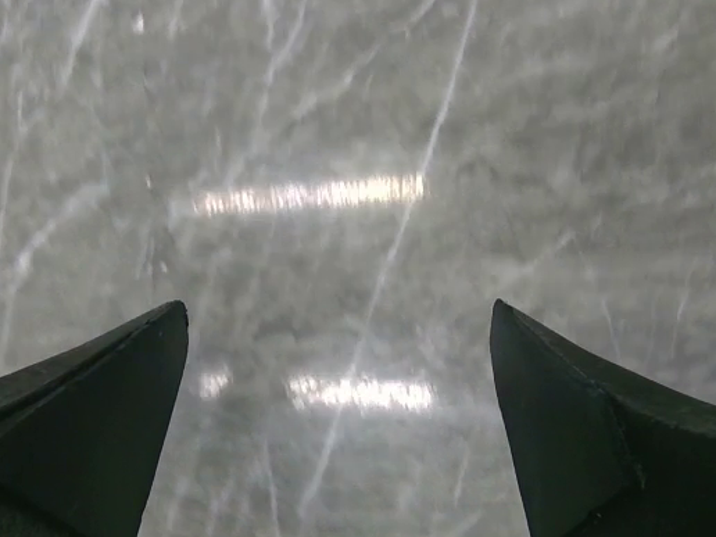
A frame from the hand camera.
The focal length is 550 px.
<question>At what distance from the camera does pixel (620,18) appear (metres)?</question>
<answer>Roughly 0.261 m.</answer>
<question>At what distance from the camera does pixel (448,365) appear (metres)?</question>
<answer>Roughly 0.297 m.</answer>
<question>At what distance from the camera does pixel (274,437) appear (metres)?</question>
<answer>Roughly 0.333 m.</answer>
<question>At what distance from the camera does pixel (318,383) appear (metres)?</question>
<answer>Roughly 0.322 m.</answer>
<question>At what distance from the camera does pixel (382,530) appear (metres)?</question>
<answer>Roughly 0.314 m.</answer>
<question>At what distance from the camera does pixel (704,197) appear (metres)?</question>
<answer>Roughly 0.255 m.</answer>
